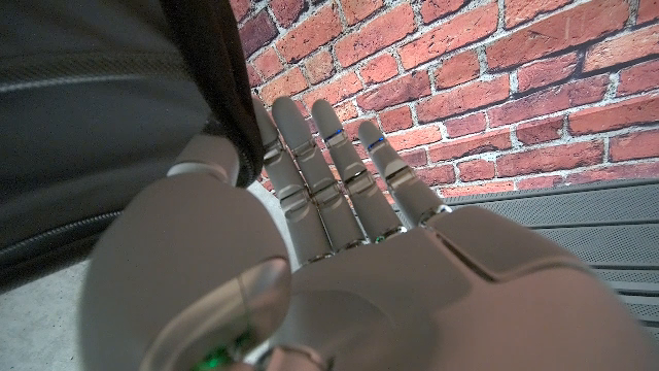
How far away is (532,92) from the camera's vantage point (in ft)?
1.591

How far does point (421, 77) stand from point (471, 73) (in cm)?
10.0

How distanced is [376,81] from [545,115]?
1.249 feet

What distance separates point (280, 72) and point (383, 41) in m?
0.293

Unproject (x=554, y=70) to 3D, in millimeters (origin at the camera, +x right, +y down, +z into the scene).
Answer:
(448, -216, 447)

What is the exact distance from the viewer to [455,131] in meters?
0.596

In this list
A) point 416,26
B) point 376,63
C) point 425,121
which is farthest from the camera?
point 425,121

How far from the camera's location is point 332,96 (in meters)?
0.647

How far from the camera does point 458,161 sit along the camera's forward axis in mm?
651

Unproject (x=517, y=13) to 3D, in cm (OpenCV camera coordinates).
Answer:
(34.6, -29.2, 41.1)

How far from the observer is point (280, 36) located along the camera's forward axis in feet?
1.898

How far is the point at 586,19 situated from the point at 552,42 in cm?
4.4

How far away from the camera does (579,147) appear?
0.526m

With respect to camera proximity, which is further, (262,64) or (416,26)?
(262,64)

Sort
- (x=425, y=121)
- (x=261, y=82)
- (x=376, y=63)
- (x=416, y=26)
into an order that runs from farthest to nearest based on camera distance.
1. (x=261, y=82)
2. (x=425, y=121)
3. (x=376, y=63)
4. (x=416, y=26)

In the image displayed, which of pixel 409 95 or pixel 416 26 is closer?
pixel 416 26

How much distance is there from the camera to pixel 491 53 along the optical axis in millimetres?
462

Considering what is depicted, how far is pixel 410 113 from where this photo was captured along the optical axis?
0.610 meters

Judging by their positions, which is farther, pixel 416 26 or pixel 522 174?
pixel 522 174

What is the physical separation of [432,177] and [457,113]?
0.676 feet

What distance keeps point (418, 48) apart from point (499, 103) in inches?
8.58

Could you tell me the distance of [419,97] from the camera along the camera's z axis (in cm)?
57.2

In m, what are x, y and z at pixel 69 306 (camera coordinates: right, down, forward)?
(-0.743, 0.309, 0.669)
